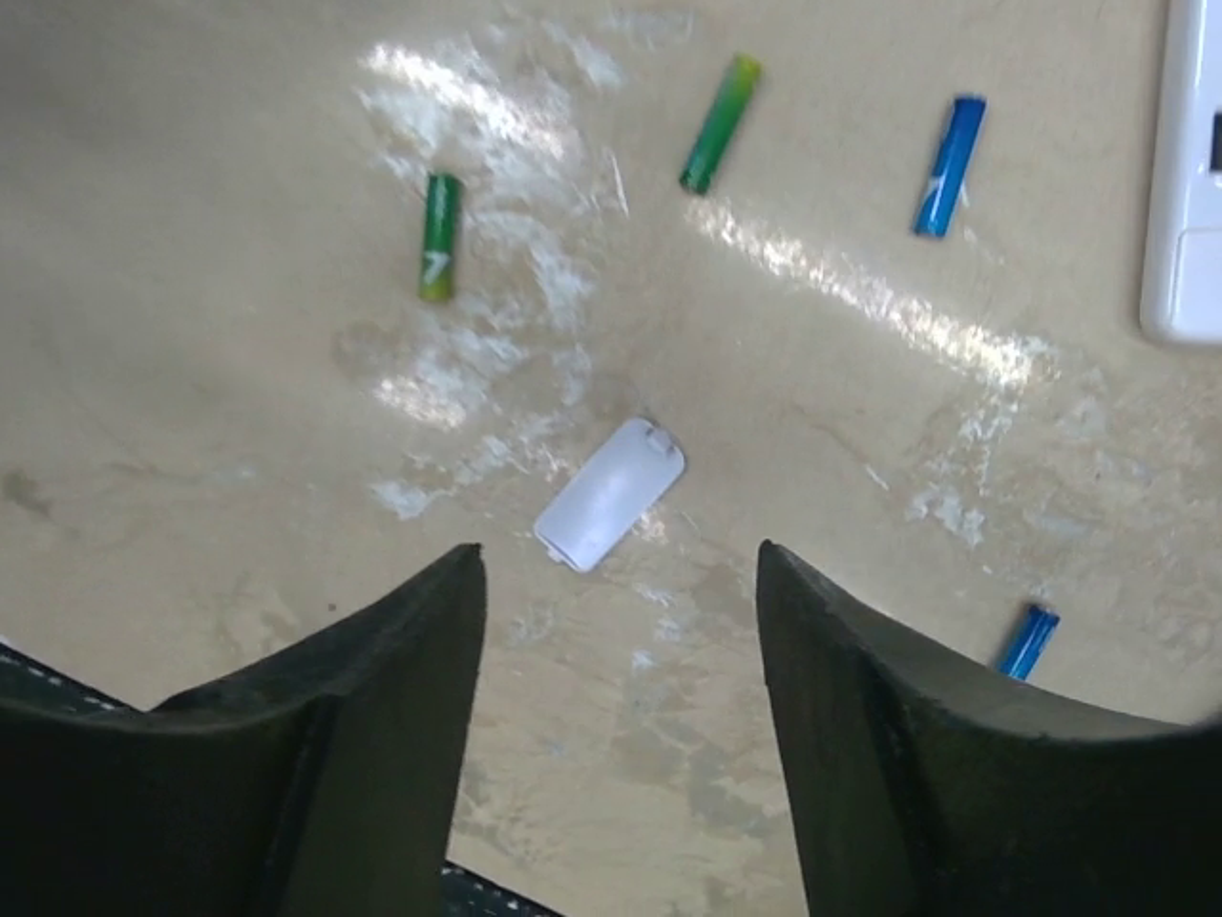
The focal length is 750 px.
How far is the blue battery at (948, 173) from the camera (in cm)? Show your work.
Actual span ~ 4.4 cm
Edges: (928, 235), (974, 95)
Apparent span = sqrt((974 - 928)**2 + (235 - 95)**2) = 147 px
Distance = focal length * actual span / apparent span = 750 * 4.4 / 147 = 22.4 cm
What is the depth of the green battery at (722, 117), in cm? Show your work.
Actual span ~ 4.5 cm
Edges: (690, 192), (750, 57)
Apparent span = sqrt((750 - 690)**2 + (192 - 57)**2) = 148 px
Distance = focal length * actual span / apparent span = 750 * 4.5 / 148 = 22.8 cm
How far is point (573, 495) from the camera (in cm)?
27.9
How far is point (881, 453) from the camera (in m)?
0.266
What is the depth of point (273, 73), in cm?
26.0
